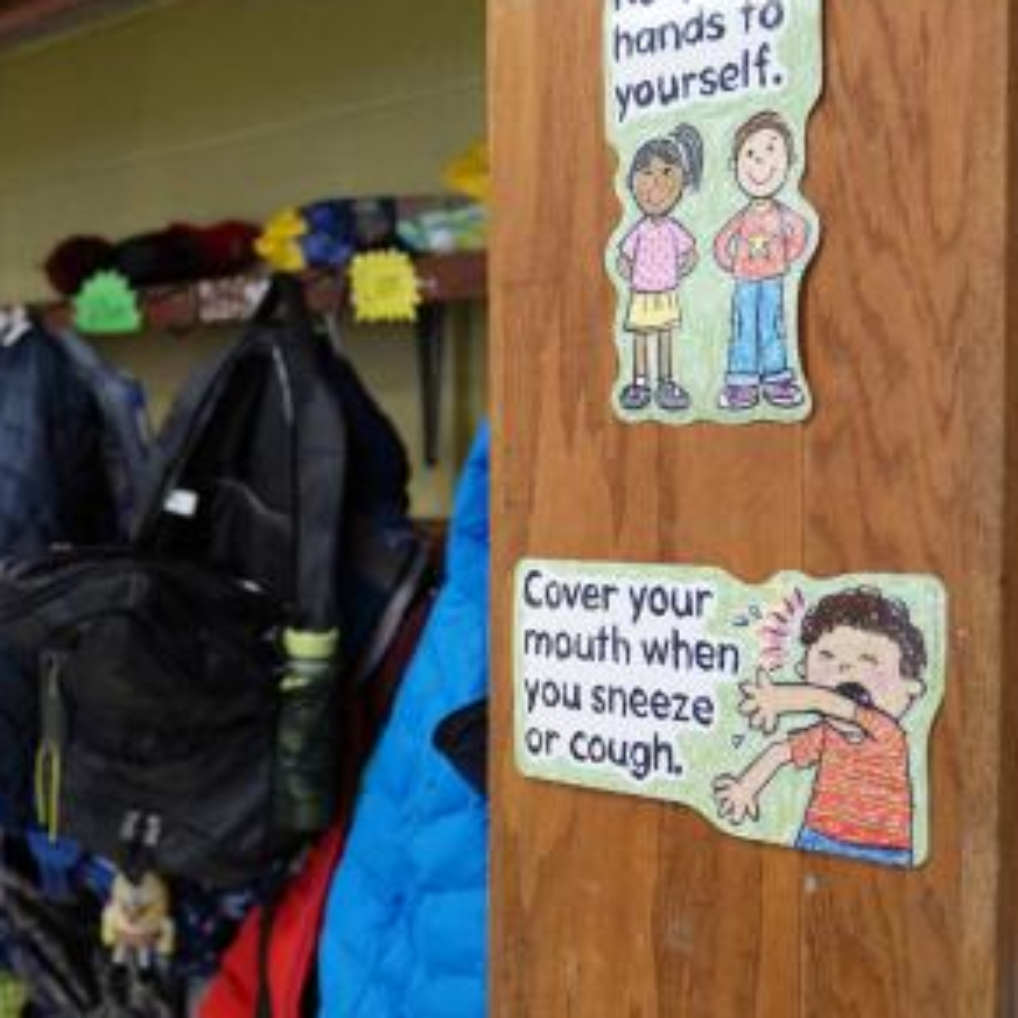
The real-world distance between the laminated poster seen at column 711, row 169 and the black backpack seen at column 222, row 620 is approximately sixty-six centimetres.
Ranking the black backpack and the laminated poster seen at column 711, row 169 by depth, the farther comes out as the black backpack.
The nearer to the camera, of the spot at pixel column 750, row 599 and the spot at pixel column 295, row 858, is the spot at pixel column 750, row 599.
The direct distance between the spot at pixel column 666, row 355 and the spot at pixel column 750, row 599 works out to fifteen centimetres.
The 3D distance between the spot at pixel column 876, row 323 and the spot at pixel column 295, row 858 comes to seventy-six centimetres.
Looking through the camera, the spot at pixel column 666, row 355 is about one hundred forty-two centimetres away.
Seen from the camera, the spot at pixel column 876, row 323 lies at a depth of one hundred thirty-seven centimetres.
